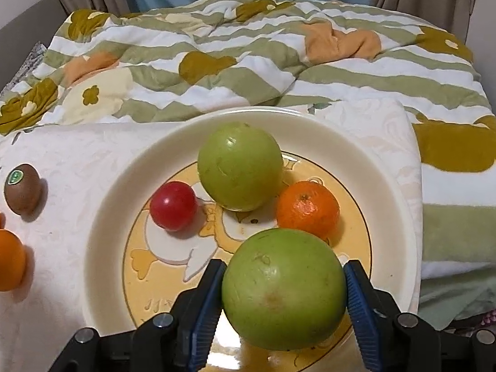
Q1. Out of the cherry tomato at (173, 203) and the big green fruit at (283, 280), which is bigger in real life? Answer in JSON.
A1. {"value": "big green fruit"}

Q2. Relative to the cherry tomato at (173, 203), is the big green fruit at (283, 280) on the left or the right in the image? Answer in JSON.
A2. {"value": "right"}

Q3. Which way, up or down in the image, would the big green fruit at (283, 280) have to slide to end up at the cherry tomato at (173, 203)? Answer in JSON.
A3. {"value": "up"}

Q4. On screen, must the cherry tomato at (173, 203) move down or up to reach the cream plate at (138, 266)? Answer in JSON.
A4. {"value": "down"}

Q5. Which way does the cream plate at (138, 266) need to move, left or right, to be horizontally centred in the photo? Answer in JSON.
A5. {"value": "right"}

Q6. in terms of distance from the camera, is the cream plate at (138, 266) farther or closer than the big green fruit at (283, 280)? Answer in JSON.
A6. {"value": "farther"}

